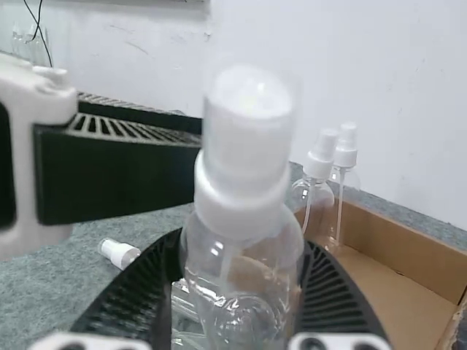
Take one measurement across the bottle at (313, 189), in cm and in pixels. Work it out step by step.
True span ≈ 3.7 cm
Opposite edges: (291, 189), (331, 190)
Span in pixels = √((331 - 291)² + (190 - 189)²) = 40 px
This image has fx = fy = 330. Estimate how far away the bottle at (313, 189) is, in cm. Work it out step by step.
Depth = focal length × true span / span in pixels = 330 × 3.7 / 40 = 30.5 cm
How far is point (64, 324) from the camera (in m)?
0.260
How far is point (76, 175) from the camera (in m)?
0.082
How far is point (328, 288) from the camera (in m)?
0.097
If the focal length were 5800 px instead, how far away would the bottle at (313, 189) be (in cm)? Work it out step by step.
Depth = focal length × true span / span in pixels = 5800 × 3.7 / 40 = 536.5 cm
